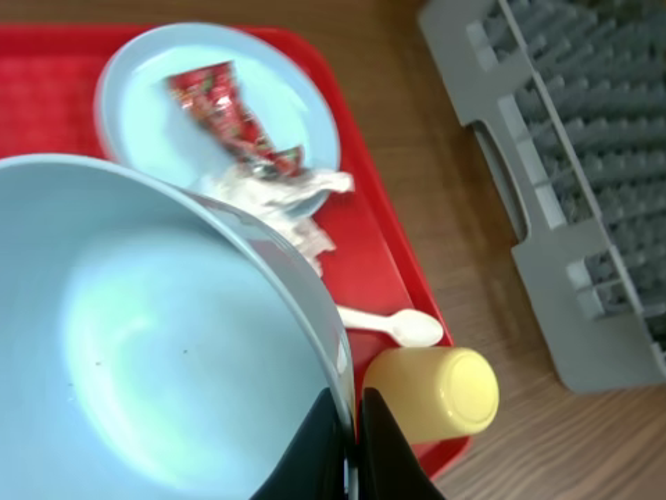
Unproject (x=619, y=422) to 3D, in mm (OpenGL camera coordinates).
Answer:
(322, -194, -485)

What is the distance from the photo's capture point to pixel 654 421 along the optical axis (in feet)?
1.688

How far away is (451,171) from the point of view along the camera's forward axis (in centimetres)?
48.5

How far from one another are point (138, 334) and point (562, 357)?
0.445m

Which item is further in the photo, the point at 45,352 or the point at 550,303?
the point at 550,303

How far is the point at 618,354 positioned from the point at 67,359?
1.475 feet

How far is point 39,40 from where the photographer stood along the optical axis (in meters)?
0.316

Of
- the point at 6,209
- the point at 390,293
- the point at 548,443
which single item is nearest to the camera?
the point at 6,209

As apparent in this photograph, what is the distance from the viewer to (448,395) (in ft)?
0.947

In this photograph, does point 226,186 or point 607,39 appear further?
point 607,39

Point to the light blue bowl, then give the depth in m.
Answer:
[118, 346], 0.145 m

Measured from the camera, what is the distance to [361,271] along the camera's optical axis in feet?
1.271

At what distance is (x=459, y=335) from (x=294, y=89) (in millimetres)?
270

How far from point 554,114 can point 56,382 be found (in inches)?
17.78

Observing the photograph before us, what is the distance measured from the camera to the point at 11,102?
304 mm

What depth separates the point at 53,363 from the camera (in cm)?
14.1

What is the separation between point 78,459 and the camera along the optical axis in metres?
0.139

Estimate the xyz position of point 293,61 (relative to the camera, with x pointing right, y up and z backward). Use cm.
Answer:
(-3.6, 17.6, -42.3)
